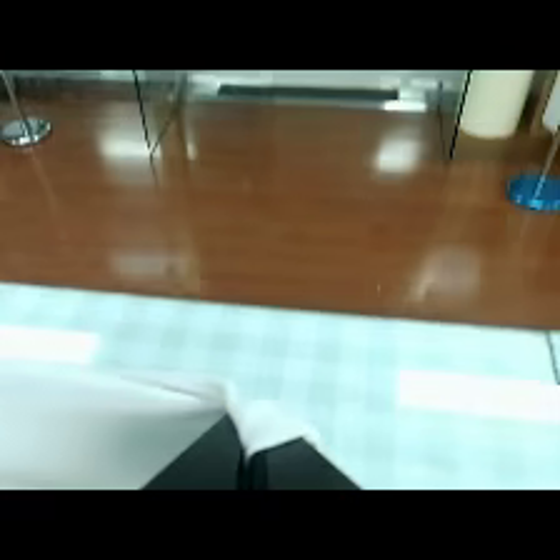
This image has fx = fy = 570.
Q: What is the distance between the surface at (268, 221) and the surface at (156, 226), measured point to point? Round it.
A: Around 21 centimeters, point to point.
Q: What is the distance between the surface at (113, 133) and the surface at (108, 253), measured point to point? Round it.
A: Around 43 centimeters, point to point.
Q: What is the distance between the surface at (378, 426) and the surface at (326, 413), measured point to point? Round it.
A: Around 7 centimeters, point to point.
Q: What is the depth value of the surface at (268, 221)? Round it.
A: 106 centimeters.
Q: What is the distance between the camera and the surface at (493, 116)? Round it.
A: I'd estimate 124 centimeters.
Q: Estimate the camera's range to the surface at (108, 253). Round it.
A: 102 centimeters or so.
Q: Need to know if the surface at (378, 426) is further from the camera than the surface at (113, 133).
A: nope
